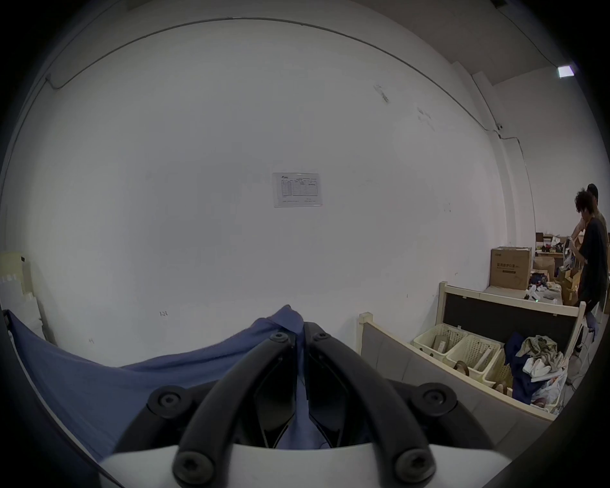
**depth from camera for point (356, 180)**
Close to 0.901m.

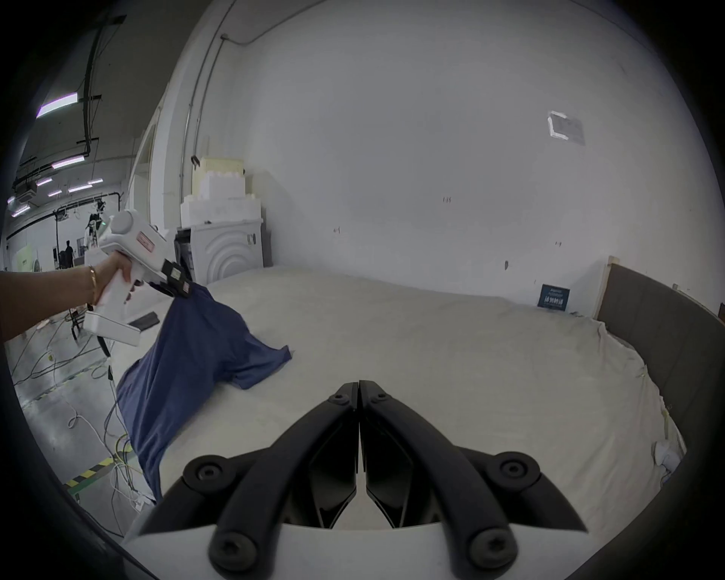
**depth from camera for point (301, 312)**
Close to 0.740m.

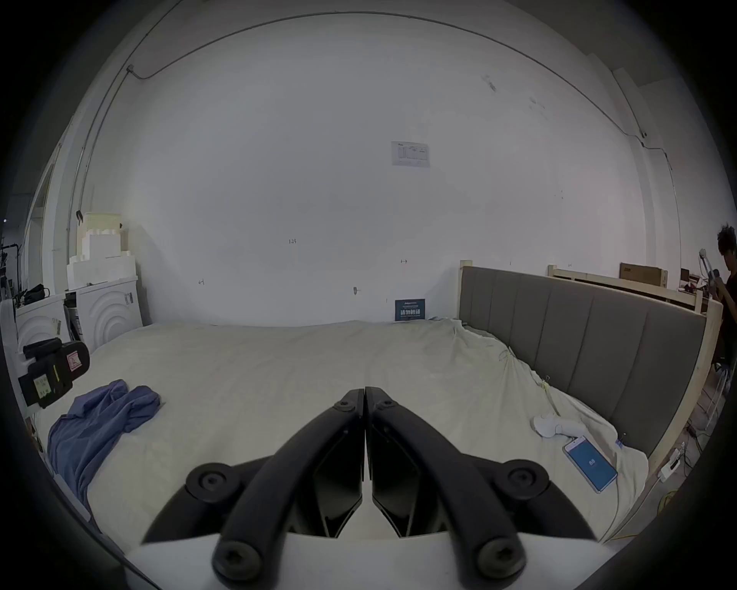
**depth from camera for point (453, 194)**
Close to 1.131m.

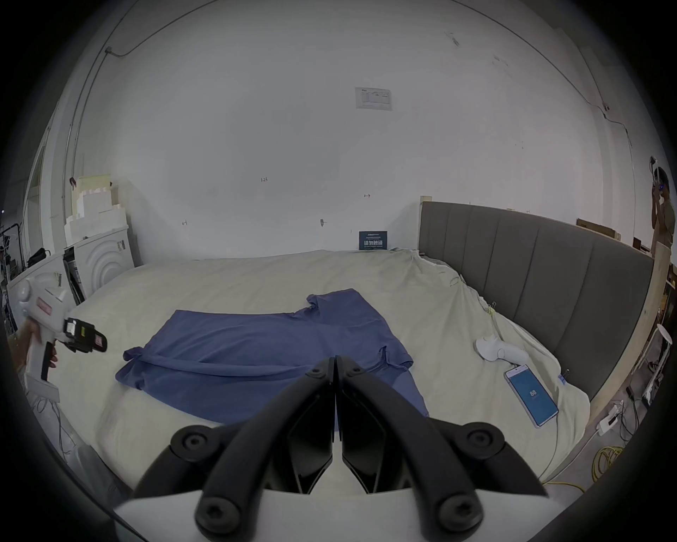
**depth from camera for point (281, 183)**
Close to 1.074m.

